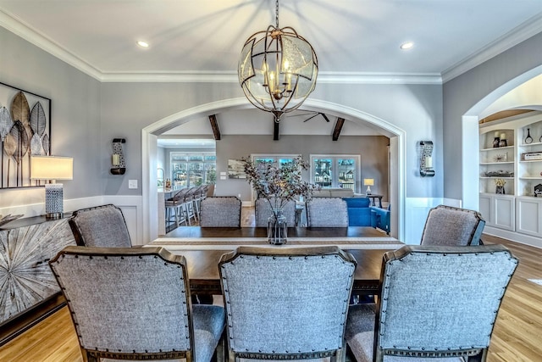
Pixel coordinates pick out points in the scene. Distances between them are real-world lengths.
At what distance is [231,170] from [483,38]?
826cm

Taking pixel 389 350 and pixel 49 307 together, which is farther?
pixel 49 307

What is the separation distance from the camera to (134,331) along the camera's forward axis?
3.79 feet

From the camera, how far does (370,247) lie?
6.82 ft

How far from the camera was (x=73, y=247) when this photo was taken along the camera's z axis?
1.08m

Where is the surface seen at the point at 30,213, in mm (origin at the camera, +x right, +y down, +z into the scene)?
(-2430, 325, 2768)

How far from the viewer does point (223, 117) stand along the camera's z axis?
9.30 metres

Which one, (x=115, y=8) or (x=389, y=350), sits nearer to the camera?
(x=389, y=350)

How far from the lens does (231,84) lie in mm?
3926

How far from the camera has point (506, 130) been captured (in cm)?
562

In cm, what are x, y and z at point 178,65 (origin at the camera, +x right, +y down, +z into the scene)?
(-123, -152, 363)

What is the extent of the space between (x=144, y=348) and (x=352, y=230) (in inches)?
80.7

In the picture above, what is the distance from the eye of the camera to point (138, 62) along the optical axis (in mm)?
3521

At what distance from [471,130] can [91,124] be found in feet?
16.9

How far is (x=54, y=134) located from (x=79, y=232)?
6.42 feet

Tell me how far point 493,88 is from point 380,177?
7.37 m

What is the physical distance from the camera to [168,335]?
1.17 meters

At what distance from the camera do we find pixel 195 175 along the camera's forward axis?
1317 centimetres

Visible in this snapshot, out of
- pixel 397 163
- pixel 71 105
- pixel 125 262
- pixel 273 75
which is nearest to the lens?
pixel 125 262

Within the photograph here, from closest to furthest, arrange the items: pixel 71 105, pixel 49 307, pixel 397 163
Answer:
1. pixel 49 307
2. pixel 71 105
3. pixel 397 163

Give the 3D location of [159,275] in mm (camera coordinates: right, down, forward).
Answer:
(-435, 367, 1071)

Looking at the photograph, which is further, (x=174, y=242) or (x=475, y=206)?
(x=475, y=206)

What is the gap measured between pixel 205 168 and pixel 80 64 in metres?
9.70
